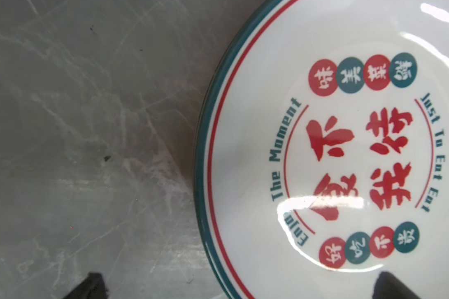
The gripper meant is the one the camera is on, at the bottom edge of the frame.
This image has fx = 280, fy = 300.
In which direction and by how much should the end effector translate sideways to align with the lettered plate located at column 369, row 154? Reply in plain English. About 0.072 m right, I think.
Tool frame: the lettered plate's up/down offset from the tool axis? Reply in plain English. Should be 0.007 m up.
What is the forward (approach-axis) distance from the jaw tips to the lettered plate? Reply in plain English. Approximately 0.072 m.
